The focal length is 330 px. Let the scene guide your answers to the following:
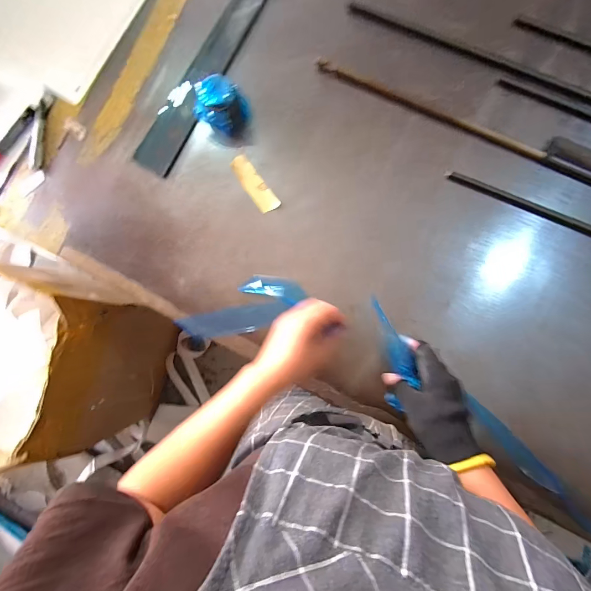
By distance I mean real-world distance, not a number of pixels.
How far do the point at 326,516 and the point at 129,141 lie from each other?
60.3 centimetres

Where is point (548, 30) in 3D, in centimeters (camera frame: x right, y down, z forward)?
(39.5, -41.4, 51.3)

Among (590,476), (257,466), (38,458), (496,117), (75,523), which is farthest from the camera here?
(38,458)

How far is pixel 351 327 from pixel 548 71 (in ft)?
1.623

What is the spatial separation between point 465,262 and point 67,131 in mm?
678

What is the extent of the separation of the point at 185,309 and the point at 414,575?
427mm

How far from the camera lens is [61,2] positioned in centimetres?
57.2

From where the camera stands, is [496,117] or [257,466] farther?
[496,117]

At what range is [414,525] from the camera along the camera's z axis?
20.1 centimetres

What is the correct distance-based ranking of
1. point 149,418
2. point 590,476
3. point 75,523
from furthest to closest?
point 149,418, point 590,476, point 75,523

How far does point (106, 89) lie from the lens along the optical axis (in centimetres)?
56.6

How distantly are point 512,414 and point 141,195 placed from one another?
653 millimetres

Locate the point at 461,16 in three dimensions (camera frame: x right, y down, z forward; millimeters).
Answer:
(259, -435, 513)

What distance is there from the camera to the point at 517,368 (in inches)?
18.65

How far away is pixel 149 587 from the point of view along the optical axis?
156 millimetres

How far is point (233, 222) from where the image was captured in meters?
0.522

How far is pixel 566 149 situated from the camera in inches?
19.66

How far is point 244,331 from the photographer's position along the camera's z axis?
506mm

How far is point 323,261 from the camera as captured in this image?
51.2 centimetres

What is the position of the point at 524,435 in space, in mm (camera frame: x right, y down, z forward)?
(321, 196, 460)

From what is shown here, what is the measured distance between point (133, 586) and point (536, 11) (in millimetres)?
823

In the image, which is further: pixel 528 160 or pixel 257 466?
pixel 528 160
